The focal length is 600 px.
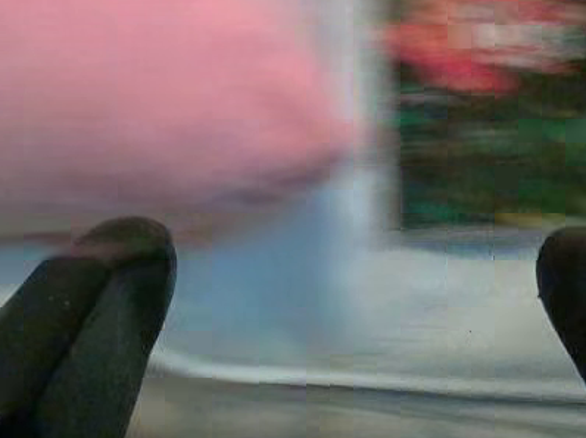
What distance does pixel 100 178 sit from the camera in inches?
8.72

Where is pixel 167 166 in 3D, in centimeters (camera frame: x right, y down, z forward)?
(-4.4, -1.8, 21.3)

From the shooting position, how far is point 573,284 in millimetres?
92

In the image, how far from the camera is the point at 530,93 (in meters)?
0.300

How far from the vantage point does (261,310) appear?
306 millimetres

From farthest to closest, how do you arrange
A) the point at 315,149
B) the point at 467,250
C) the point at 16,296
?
1. the point at 467,250
2. the point at 315,149
3. the point at 16,296

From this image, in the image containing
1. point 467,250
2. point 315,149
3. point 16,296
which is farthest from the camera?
point 467,250

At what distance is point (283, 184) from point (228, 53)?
4.9 centimetres

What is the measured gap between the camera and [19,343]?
0.064 meters

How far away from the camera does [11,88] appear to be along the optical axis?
21.5cm

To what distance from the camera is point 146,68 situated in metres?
0.206

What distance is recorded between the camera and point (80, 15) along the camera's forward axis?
0.210 m

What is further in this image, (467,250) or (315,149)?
(467,250)

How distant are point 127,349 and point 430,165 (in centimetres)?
24.5

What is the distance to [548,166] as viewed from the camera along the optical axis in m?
0.293

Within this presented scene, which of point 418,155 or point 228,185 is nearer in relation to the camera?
point 228,185

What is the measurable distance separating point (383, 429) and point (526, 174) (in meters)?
0.159

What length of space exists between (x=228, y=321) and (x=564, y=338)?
0.741 ft

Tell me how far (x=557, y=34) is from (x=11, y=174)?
0.870 ft

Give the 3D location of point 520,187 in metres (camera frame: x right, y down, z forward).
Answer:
(0.113, -0.016, 0.295)

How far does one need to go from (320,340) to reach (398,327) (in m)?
0.040

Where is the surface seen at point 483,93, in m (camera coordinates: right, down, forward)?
(0.099, -0.065, 0.307)
